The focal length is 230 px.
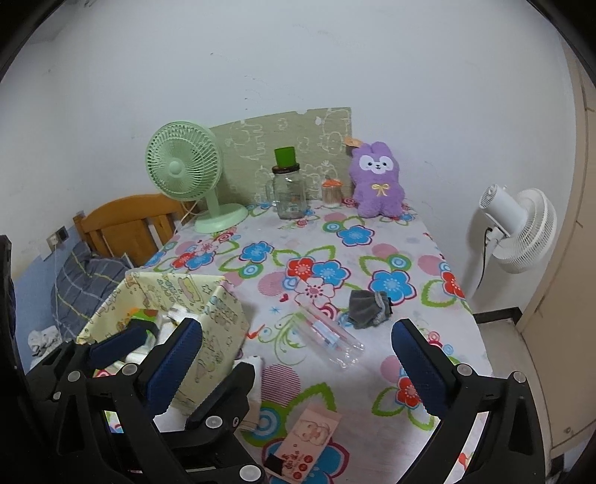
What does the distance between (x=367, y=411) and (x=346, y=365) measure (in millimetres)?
65

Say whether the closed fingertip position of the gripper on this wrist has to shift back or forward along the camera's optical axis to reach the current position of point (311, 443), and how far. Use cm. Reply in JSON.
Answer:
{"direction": "forward", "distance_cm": 4.0}

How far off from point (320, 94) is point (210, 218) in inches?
19.34

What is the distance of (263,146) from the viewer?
0.643 meters

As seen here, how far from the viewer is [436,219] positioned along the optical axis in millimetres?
681

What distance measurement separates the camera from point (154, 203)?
30.03 inches

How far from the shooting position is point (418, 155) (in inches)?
22.77

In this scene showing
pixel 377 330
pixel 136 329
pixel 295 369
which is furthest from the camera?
pixel 377 330

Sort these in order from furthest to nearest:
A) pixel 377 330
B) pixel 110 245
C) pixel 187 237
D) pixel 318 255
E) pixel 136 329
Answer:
1. pixel 110 245
2. pixel 187 237
3. pixel 318 255
4. pixel 377 330
5. pixel 136 329

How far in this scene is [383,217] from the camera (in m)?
0.554

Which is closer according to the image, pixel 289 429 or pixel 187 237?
pixel 289 429

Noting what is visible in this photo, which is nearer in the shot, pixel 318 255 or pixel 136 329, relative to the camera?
pixel 136 329

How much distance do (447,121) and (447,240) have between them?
42.6 centimetres

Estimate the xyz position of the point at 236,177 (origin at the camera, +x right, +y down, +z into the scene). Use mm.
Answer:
(-196, -256, 712)

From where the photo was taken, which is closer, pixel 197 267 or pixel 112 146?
pixel 197 267

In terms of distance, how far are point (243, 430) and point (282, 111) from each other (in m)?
0.721

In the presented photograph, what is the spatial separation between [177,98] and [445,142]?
87.6 centimetres

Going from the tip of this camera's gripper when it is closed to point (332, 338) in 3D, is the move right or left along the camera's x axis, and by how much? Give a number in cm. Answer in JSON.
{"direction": "right", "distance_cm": 4.3}

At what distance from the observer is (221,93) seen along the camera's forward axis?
1.811 ft

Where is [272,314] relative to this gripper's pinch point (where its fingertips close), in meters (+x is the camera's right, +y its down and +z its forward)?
(-0.038, 0.053, 0.212)

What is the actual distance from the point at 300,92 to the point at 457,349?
27.21 inches

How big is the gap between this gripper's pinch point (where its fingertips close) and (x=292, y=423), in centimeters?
16.0

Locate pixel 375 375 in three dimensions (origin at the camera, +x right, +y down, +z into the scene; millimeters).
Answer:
(93, 142, 232)

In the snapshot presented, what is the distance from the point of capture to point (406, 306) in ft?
1.023

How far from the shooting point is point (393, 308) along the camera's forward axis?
1.026ft

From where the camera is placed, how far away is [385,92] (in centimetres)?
49.4

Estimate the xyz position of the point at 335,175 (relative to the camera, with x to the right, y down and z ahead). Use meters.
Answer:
(0.121, -0.243, 0.666)
